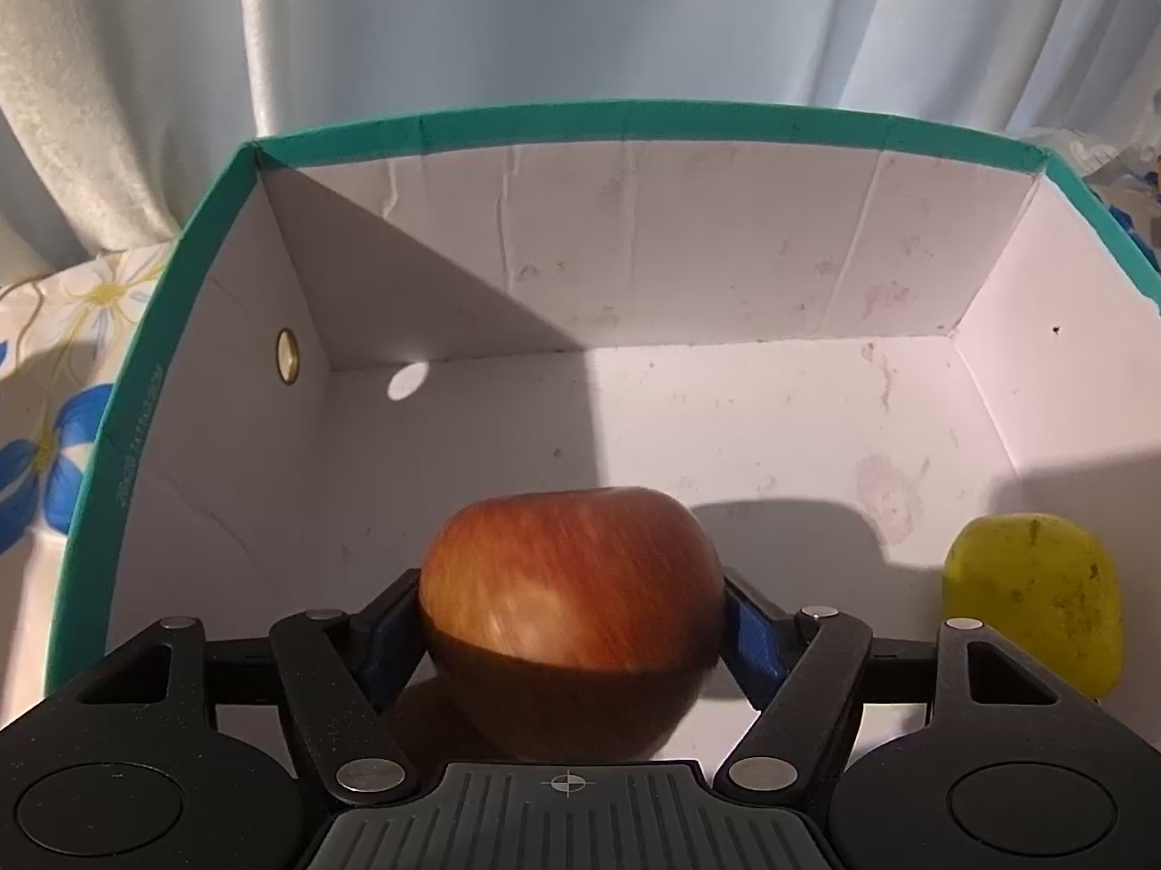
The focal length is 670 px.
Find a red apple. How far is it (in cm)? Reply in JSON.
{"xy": [573, 591], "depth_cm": 10.5}
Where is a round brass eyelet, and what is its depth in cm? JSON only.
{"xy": [286, 355], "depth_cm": 20.8}
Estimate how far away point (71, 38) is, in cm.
19.0
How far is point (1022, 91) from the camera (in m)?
0.349
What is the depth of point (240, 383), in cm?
17.2
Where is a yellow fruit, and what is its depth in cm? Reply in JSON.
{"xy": [1036, 613], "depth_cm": 14.4}
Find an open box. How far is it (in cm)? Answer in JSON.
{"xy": [653, 133], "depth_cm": 18.6}
